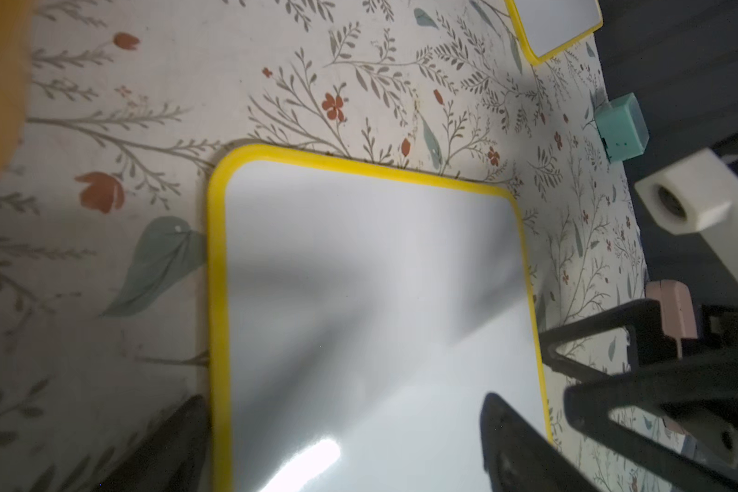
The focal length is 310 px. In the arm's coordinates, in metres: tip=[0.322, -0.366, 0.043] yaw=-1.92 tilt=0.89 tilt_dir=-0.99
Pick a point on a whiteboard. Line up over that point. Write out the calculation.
Whiteboard: pixel (371, 302)
Spot straight below the gripper: (301, 391)
Gap right in the image ~ 0.034 m
Gap up in the image ~ 0.030 m
Image right, in the arm's axes = (cos(yaw), sin(yaw)) = (cos(-1.92), sin(-1.92)) = (-0.342, -0.940)
Image up, in the arm's axes = (-sin(yaw), cos(yaw)) = (0.940, -0.342)
Move = gap right * image right + gap up * image up = 0.034 * (-0.342, -0.940) + 0.030 * (0.940, -0.342) = (0.017, -0.042) m
Goal = tip + move = (0.322, -0.366) + (0.017, -0.042) = (0.339, -0.408) m
Distance to move = sqrt(0.017**2 + (-0.042)**2) = 0.045 m
Already lined up (within 0.02 m)? 0.045 >= 0.02, so no
